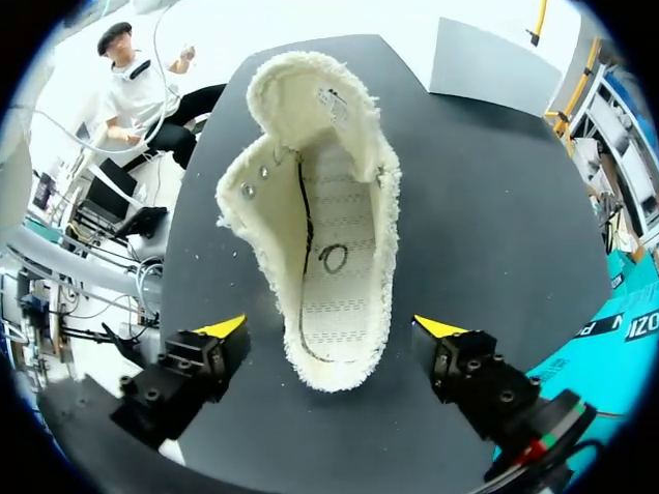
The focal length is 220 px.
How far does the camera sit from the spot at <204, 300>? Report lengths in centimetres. 19.1 centimetres.
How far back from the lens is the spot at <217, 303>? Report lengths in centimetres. 18.8 centimetres.
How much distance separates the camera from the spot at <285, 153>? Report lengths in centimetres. 14.3 centimetres.
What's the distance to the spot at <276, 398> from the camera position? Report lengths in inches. 6.0 inches.
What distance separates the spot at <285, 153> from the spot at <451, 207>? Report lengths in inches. 6.3 inches.
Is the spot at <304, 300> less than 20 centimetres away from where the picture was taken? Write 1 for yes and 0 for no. 1
